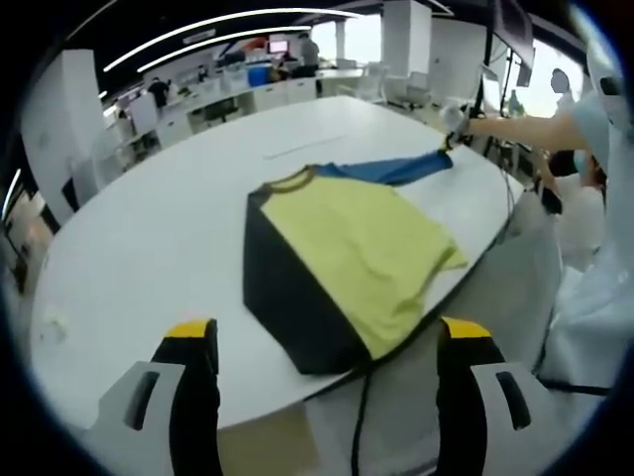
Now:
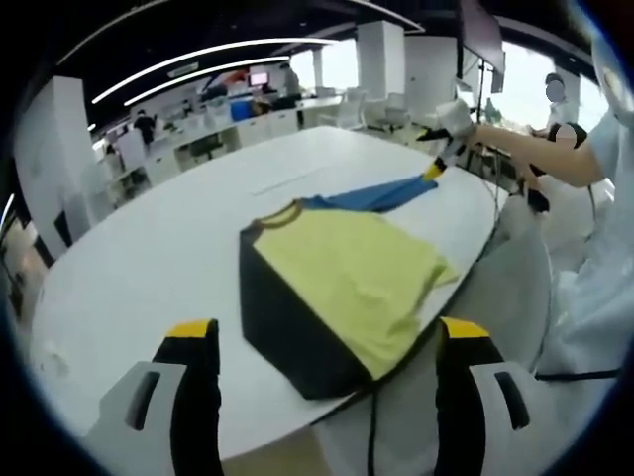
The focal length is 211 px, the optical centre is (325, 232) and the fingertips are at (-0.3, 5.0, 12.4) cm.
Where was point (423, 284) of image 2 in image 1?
[432, 265]
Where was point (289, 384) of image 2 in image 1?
[287, 357]
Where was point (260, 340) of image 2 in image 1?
[260, 308]
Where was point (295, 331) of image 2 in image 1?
[298, 301]
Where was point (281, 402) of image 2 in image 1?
[277, 374]
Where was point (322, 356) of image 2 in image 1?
[323, 330]
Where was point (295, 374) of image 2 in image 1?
[294, 347]
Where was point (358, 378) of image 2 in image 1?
[358, 356]
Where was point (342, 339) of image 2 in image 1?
[345, 314]
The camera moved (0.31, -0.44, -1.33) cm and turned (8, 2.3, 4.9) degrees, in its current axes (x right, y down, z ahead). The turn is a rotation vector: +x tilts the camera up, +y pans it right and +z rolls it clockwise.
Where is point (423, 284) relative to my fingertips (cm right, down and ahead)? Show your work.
In image 1: (432, 265)
Lens distortion: small
Without the rotation = (432, 265) rotated by (-8, -2.3, -4.9) degrees = (428, 286)
Parallax in x = 428 - 423 = 5 px, too small to triangulate
Depth ~ 31.7 cm
Right of the camera ~ 16.4 cm
Down from the camera ~ 8.6 cm
From the fingertips = (right, down, depth) - fingertips = (16.4, 8.6, 31.7) - (-0.3, 5.0, 12.4) = (16.7, 3.6, 19.3) cm
Between the fingers? no
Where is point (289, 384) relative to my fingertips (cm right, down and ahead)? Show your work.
In image 1: (287, 357)
Lens distortion: too large to triangulate
Depth ~ 22.8 cm
Right of the camera ~ -4.8 cm
Down from the camera ~ 20.5 cm
From the fingertips = (right, down, depth) - fingertips = (-4.8, 20.5, 22.8) - (-0.3, 5.0, 12.4) = (-4.5, 15.5, 10.4) cm
Between the fingers? no
